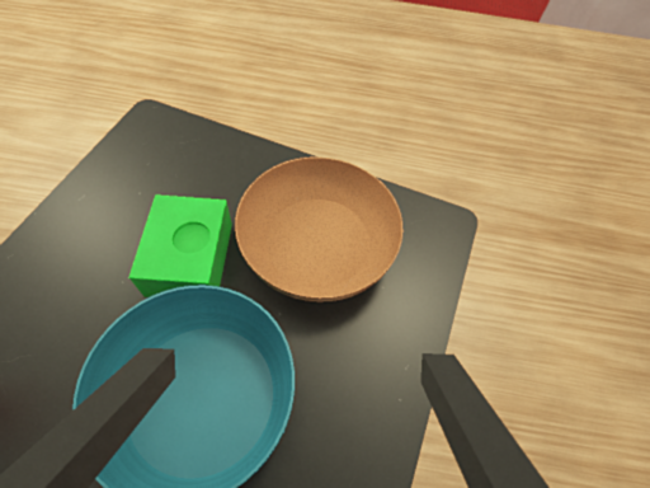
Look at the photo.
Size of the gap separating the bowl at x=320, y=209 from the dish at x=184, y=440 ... 2.1 cm
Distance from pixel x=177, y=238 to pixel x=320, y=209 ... 12.2 cm
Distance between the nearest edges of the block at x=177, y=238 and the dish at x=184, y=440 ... 0.9 cm
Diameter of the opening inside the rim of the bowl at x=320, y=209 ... 12.7 cm
